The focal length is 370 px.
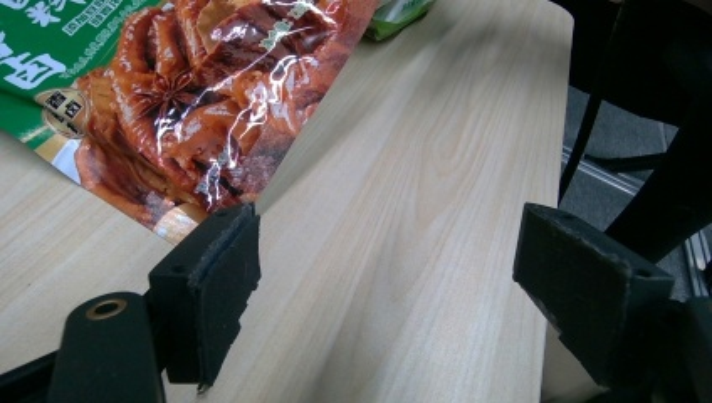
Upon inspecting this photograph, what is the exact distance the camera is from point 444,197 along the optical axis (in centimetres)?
19.5

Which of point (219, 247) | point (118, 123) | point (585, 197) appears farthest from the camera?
point (585, 197)

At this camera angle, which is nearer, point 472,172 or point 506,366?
point 506,366

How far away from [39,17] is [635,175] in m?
1.504

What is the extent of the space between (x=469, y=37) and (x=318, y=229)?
228 millimetres

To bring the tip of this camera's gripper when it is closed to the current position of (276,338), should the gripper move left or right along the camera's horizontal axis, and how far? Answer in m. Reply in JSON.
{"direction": "left", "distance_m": 0.040}

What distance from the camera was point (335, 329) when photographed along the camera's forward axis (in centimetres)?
14.3

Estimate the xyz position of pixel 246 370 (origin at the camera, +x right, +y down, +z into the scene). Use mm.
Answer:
(-39, 60, 129)

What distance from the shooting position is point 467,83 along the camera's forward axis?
0.859 feet

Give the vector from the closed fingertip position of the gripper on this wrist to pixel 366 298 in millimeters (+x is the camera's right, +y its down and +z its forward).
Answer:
(-5, 33, 40)

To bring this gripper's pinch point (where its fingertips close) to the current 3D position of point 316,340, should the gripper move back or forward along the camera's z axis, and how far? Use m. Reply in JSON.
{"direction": "forward", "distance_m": 0.026}

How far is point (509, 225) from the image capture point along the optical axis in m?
0.193

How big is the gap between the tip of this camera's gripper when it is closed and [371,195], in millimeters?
72

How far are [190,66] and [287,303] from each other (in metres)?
0.117

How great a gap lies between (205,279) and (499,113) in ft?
0.769

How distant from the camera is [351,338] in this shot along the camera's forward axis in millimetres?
143

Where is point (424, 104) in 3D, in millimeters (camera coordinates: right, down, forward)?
(44, -63, 236)

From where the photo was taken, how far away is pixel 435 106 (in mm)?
238

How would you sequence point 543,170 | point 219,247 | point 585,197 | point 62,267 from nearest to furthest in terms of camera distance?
1. point 219,247
2. point 62,267
3. point 543,170
4. point 585,197

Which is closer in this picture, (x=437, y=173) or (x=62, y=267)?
(x=62, y=267)

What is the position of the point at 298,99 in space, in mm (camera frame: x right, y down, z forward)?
(-28, -49, 174)

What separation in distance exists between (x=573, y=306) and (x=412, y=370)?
0.081 metres

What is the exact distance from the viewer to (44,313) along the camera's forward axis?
0.412 feet

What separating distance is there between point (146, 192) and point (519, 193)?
191mm

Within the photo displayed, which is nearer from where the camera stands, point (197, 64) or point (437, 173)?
point (197, 64)

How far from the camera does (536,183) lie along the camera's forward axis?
216 mm

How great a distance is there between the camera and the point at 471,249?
179 mm
